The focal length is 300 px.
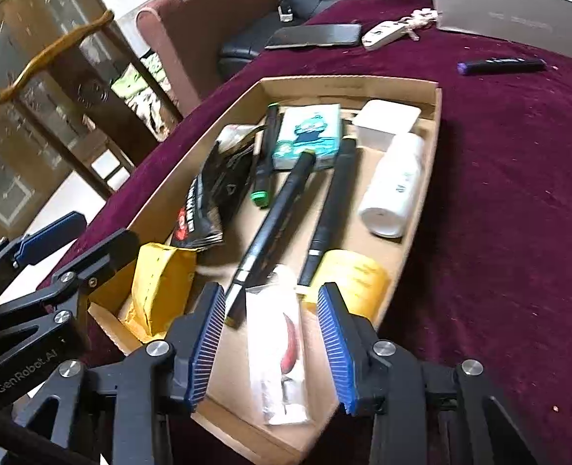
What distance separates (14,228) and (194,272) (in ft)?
9.900

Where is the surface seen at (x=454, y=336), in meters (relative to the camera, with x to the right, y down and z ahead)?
(0.098, 0.061, 0.148)

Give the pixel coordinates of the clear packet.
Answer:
(280,350)

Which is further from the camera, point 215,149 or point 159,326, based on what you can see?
point 215,149

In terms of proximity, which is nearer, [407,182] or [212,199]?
[407,182]

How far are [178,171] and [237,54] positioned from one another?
3.856 feet

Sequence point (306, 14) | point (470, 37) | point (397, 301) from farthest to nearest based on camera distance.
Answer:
point (306, 14) > point (470, 37) > point (397, 301)

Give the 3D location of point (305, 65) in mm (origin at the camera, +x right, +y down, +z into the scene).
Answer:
(30, -235, 380)

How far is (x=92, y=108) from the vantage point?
64.4 centimetres

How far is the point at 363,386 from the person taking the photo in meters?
0.071

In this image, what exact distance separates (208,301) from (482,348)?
15.1 cm

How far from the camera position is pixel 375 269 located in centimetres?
14.9

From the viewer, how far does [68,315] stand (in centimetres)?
8.9

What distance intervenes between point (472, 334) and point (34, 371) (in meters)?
0.214

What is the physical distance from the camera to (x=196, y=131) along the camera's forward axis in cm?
34.8

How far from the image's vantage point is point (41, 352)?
0.077 meters

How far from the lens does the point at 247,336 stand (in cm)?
18.3

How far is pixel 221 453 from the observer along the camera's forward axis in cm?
14.5
